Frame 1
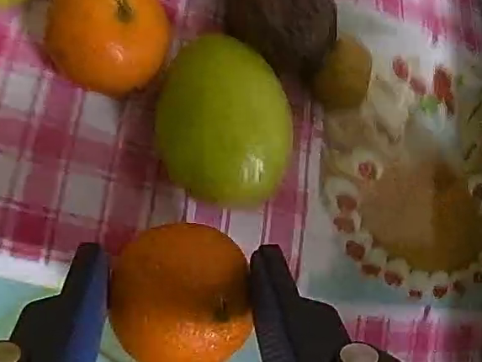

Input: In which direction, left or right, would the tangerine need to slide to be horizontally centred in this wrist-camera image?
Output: right
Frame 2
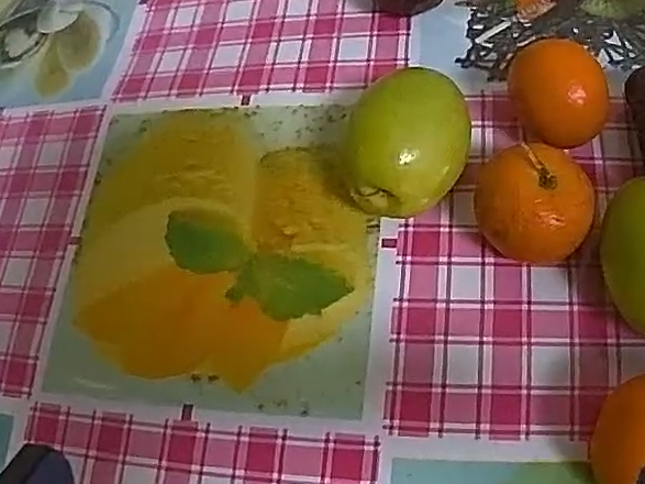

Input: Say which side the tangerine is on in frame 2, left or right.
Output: right
